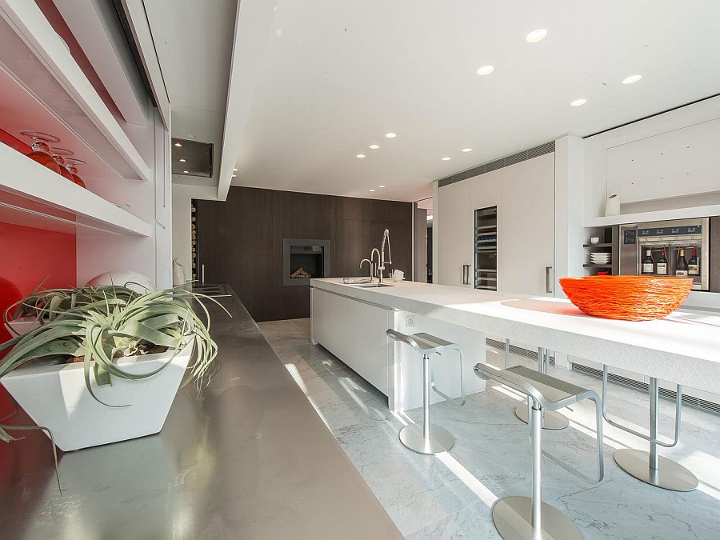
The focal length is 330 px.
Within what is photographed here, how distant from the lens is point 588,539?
4.28 feet

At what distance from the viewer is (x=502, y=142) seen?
142 inches

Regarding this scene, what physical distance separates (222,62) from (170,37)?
0.80 ft

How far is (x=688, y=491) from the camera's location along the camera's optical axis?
160 cm

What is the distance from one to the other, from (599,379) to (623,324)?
2.57m

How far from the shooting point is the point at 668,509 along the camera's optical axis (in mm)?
1482

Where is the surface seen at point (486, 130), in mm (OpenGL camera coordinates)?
(1258, 1390, -3281)

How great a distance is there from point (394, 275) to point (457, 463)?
91.0 inches

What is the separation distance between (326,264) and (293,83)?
162 inches

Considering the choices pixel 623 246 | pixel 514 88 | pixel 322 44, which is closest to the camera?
pixel 322 44

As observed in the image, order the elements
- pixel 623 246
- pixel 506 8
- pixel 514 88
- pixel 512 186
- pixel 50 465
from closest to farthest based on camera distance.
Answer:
1. pixel 50 465
2. pixel 506 8
3. pixel 514 88
4. pixel 623 246
5. pixel 512 186

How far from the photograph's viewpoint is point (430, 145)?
144 inches

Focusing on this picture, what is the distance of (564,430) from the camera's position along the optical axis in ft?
7.14

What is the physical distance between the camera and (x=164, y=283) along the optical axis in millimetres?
1687

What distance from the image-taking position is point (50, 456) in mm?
440

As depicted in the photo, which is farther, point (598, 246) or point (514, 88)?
point (598, 246)

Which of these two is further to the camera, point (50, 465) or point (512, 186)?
point (512, 186)

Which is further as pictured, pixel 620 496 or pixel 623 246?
pixel 623 246

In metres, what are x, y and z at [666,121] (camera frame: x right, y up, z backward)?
(2.67, 1.30, -2.87)

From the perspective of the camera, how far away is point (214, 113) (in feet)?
6.86

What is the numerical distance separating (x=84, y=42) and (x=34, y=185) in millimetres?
798

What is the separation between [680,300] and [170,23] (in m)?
2.19

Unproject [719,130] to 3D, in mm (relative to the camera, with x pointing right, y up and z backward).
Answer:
(2858, 1106, -2611)
